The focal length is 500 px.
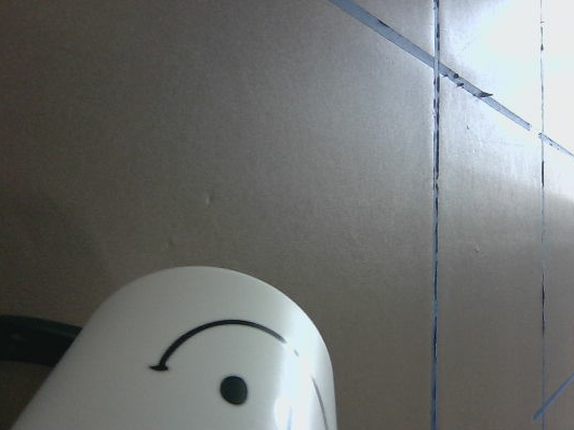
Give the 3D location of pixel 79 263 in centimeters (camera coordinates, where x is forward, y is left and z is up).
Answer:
(18.2, 7.5, -1.7)

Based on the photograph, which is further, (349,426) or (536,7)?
(536,7)

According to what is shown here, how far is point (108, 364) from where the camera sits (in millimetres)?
109

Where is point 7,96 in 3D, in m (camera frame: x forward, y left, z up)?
(0.164, 0.091, 0.039)

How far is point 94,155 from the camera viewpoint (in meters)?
0.188

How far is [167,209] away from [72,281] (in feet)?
0.161

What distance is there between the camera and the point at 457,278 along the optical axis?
46.9cm

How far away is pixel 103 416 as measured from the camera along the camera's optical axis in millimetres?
95

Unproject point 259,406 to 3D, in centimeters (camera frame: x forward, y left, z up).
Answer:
(10.7, 0.6, -4.1)

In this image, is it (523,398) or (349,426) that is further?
(523,398)

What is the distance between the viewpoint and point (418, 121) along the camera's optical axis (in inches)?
16.04

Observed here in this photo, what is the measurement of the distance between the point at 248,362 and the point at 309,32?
22.6cm

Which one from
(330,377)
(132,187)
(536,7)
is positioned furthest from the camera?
(536,7)

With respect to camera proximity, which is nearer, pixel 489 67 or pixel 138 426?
pixel 138 426

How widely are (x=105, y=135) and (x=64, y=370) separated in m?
0.103

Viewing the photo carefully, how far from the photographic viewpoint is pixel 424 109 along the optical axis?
0.417m

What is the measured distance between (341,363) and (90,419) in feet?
0.777

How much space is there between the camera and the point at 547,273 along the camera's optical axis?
0.748 meters

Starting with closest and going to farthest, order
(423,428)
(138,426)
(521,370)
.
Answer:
1. (138,426)
2. (423,428)
3. (521,370)

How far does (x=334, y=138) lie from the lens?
0.311 metres

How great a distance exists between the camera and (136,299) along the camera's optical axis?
0.133 m

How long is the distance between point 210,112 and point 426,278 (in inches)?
10.10

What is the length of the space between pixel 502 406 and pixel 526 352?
115 millimetres
